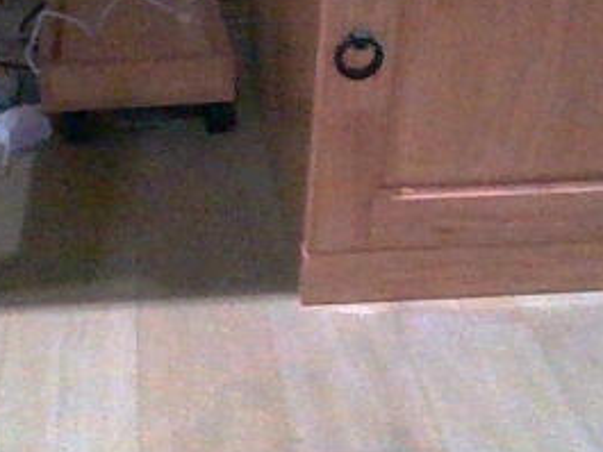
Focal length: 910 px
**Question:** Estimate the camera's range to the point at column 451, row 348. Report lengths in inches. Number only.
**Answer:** 35.5

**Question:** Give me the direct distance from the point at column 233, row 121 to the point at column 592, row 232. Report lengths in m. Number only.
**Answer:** 0.505

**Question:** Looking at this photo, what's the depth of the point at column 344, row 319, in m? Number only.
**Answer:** 0.924

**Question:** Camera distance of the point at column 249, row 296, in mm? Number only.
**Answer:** 946

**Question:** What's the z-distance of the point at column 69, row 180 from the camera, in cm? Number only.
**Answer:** 110.3

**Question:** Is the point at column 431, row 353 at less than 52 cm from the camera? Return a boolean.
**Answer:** False

